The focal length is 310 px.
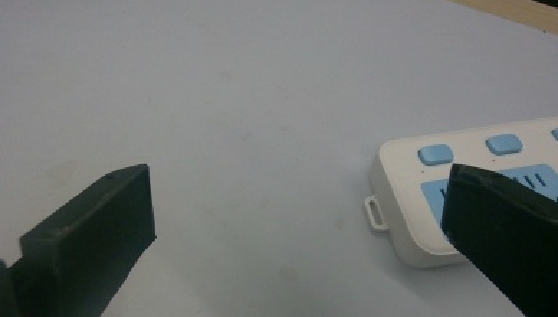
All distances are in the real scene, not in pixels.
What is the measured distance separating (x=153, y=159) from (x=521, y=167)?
0.752 ft

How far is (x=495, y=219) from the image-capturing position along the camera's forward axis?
7.8 cm

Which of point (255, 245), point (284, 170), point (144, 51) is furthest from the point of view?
point (144, 51)

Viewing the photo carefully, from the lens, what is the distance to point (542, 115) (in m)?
0.24

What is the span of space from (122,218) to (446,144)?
178mm

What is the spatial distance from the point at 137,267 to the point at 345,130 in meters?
0.17

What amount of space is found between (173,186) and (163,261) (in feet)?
0.16

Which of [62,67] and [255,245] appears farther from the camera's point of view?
[62,67]

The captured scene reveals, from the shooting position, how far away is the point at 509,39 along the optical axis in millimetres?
292

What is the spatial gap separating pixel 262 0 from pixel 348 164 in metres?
0.22

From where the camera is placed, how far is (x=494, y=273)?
0.08m

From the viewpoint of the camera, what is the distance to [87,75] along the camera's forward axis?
10.60 inches

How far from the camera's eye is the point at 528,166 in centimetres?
17.9

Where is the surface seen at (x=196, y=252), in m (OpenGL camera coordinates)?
(-0.049, -0.055, -0.182)

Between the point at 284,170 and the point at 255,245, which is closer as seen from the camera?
the point at 255,245

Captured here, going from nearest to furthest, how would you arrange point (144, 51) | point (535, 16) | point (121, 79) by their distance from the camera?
1. point (121, 79)
2. point (144, 51)
3. point (535, 16)

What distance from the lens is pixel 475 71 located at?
268 millimetres

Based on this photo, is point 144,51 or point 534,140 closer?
point 534,140

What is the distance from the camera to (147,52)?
28.6 centimetres

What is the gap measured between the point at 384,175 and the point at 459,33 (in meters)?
0.20

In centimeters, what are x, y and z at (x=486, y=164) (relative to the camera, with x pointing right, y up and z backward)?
(11.8, -0.4, -18.0)

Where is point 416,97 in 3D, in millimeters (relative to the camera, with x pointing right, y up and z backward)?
(109, 49, -252)

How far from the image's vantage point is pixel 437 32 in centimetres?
29.9
